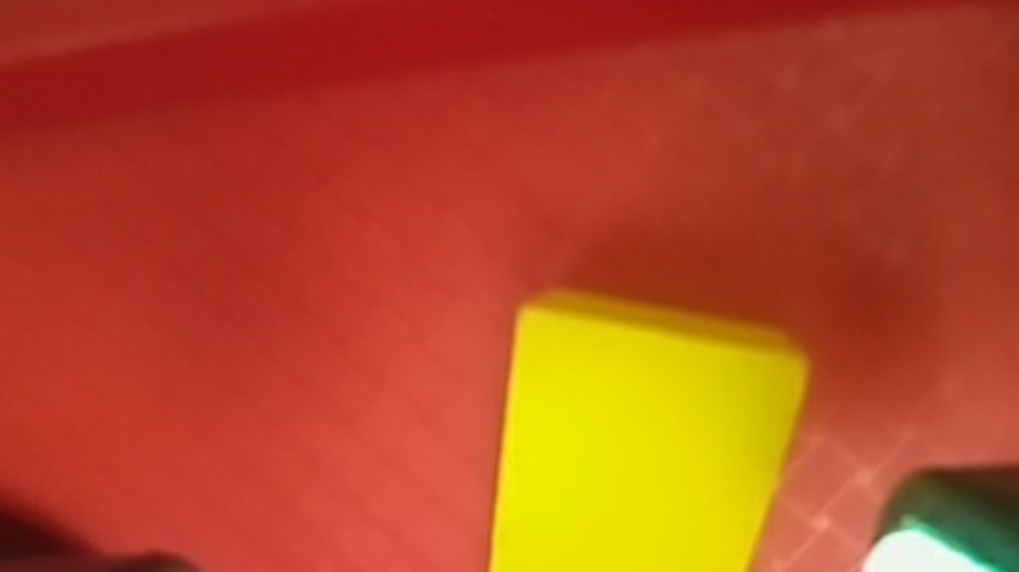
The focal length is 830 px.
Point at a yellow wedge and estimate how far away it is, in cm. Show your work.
Location: (630, 518)
Edge pixels: (494, 497), (754, 547)
Apparent size = √((754 − 494)² + (547 − 497)²) = 265 px
Physical size ≈ 3.0 cm
Depth = focal length × physical size / apparent size = 830 × 3.0 / 265 = 9.4 cm
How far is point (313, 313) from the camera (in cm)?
11.5
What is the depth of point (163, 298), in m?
0.118
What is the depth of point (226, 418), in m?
0.118
